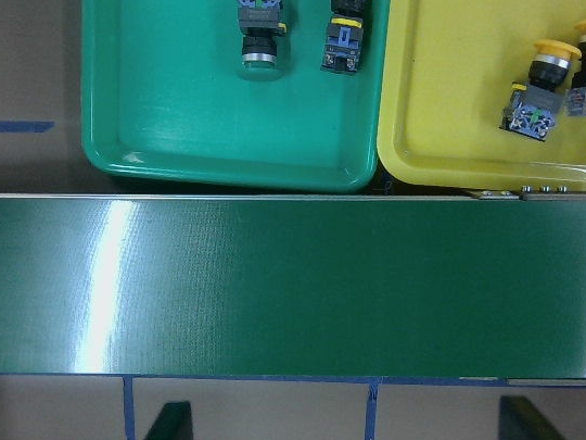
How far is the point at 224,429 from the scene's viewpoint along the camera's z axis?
0.51m

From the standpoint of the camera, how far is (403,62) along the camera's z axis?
0.42m

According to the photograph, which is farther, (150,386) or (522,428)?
(150,386)

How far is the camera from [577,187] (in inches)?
16.95

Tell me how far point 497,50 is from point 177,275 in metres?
0.33

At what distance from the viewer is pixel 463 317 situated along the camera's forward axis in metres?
0.41

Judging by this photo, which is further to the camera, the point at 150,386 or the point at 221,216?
the point at 150,386

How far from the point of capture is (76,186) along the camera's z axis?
468 mm

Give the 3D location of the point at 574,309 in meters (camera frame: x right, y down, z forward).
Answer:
(0.230, 0.073, 0.405)

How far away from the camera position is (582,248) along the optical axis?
1.300ft

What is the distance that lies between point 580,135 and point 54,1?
0.47m

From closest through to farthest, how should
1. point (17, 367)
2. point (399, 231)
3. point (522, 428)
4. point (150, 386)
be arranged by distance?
1. point (522, 428)
2. point (399, 231)
3. point (17, 367)
4. point (150, 386)

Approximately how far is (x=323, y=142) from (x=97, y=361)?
0.27 m

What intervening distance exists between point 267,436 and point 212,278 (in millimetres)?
203

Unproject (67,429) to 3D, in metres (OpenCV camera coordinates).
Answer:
(-0.230, 0.214, 0.516)

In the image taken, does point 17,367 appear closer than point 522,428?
No

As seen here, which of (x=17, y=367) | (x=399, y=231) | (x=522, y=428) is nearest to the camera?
(x=522, y=428)

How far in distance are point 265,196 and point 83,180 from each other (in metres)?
0.18

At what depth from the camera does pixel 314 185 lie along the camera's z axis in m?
0.43

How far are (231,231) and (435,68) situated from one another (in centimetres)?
22.6

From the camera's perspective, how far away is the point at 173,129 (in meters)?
0.45

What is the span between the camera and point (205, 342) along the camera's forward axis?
0.42 meters

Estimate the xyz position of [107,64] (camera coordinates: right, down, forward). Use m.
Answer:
(-0.158, -0.133, 0.438)
